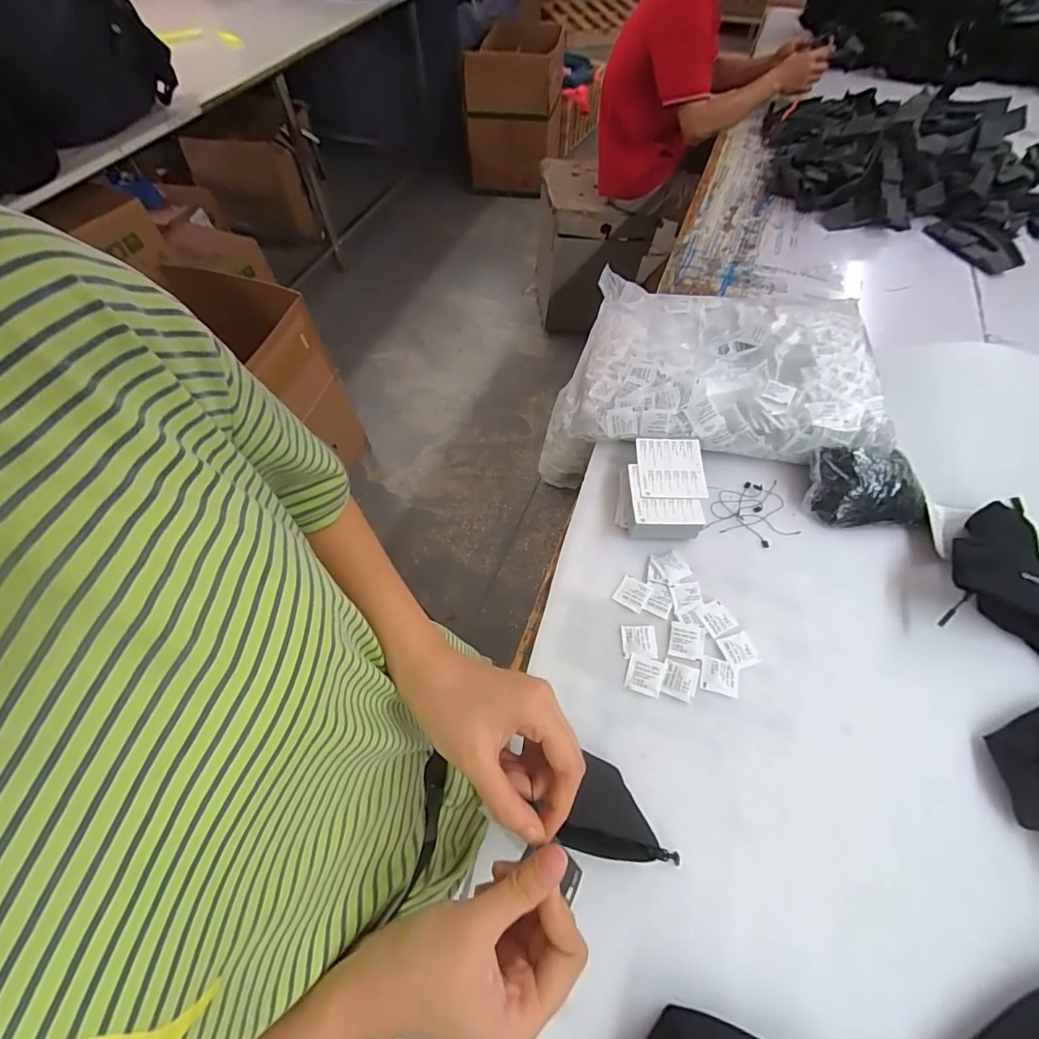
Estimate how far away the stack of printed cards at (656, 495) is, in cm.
65.4
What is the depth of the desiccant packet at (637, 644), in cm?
56.5
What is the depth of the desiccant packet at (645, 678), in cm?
54.2
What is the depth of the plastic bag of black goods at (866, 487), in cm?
64.3
